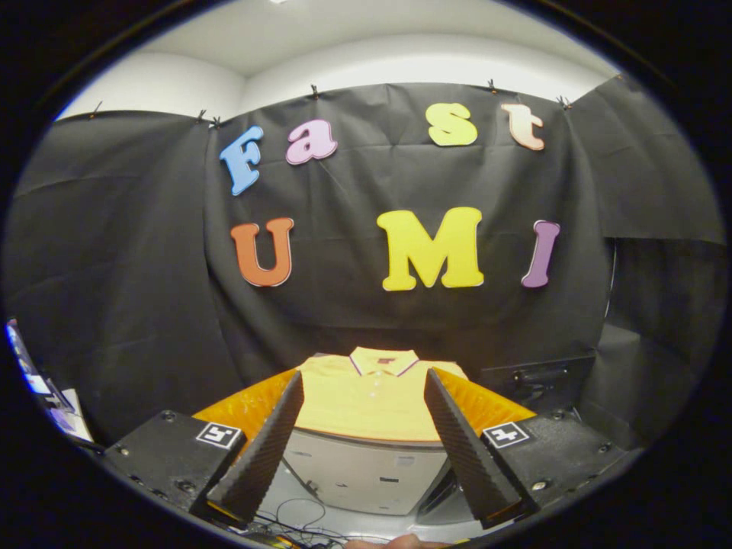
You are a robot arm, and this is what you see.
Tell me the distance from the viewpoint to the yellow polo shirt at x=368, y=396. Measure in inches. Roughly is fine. 16 in
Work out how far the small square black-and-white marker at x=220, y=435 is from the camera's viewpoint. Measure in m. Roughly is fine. 0.06 m
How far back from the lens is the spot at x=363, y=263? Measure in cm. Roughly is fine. 86 cm
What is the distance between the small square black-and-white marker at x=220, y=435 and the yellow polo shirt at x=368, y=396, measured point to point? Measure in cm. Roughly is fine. 41 cm
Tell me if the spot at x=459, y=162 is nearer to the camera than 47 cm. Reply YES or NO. NO
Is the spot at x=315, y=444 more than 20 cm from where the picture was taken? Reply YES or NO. YES
